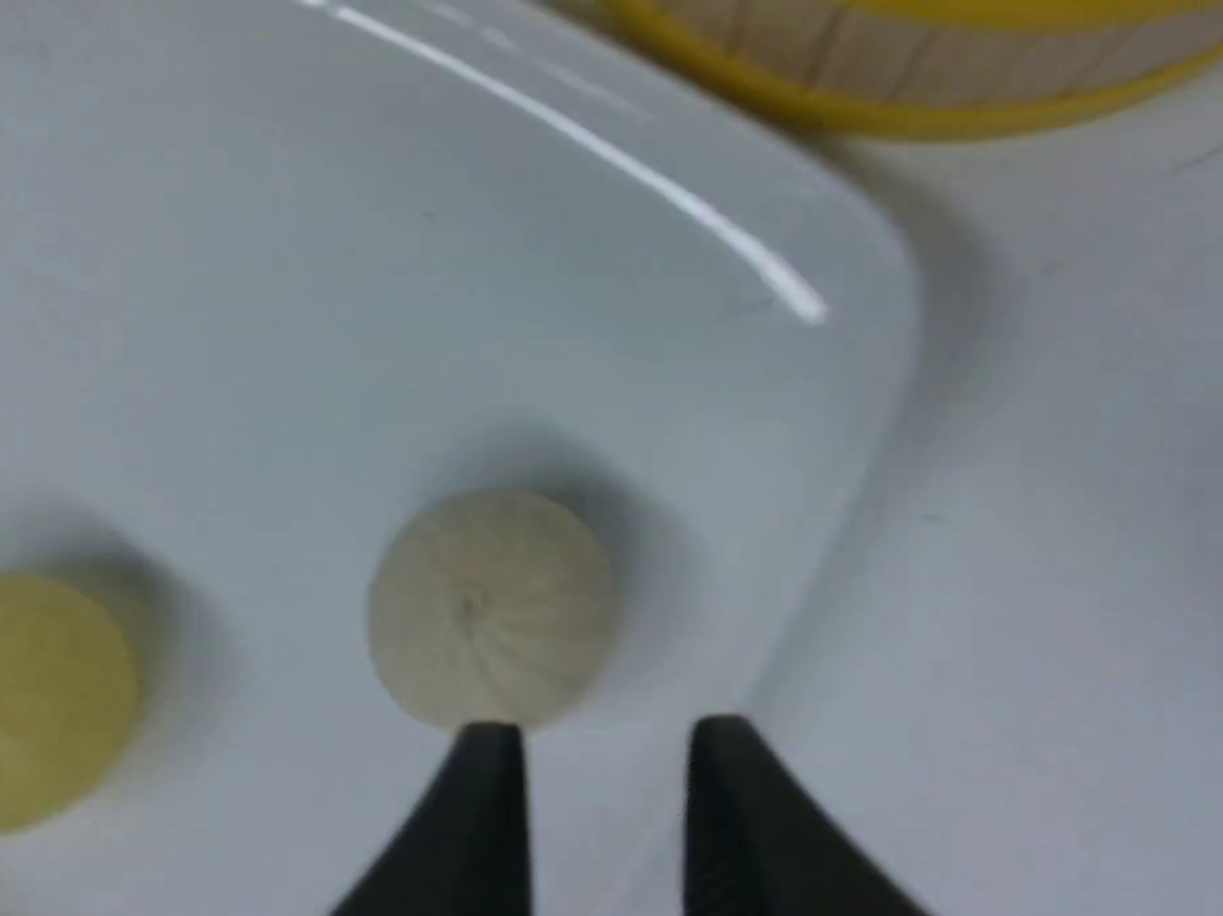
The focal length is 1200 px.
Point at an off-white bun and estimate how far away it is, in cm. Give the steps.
Position in the image: (493, 608)
Edge pixels: (369, 610), (616, 610)
Size in the image = 616 - 369 = 247 px
Actual size ≈ 5.0 cm
Distance = focal length * actual size / size in the image = 1200 * 5.0 / 247 = 24.3 cm
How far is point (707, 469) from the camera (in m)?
0.262
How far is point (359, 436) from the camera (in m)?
0.271
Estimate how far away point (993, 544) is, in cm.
26.2
